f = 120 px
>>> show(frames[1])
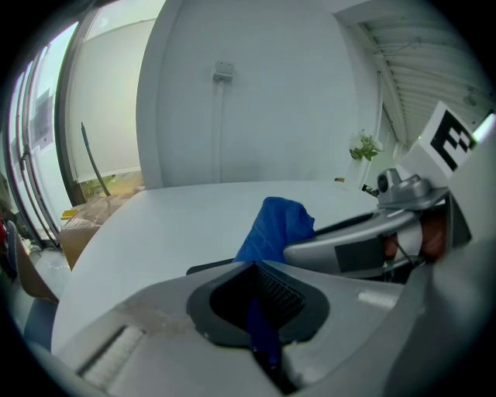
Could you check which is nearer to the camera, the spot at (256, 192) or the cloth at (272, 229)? the cloth at (272, 229)
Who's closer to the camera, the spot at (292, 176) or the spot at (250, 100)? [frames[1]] the spot at (250, 100)
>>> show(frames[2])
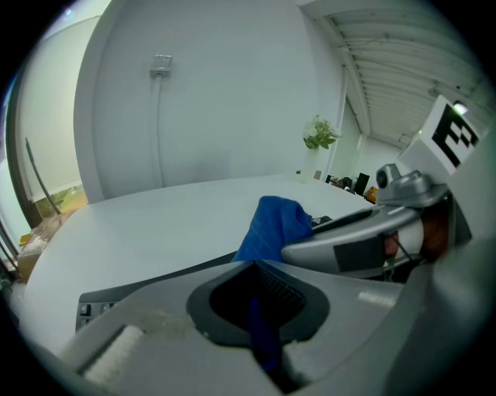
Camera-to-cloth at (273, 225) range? about 11.3cm
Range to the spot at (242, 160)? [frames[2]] about 67.4cm
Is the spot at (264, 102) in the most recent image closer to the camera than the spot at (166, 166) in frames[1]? no
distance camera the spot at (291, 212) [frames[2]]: about 11.6cm
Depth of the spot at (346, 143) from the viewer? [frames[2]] about 224.7cm
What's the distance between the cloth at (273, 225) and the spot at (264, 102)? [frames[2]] about 76.9cm
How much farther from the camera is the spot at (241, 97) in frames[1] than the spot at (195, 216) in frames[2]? 19.2cm
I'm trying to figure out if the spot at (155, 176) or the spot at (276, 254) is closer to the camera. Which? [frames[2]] the spot at (276, 254)
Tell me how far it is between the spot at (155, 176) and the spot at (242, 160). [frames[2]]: about 45.9cm
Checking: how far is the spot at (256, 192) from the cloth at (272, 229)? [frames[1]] about 32.5cm
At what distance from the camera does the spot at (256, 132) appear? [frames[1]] about 54.7cm
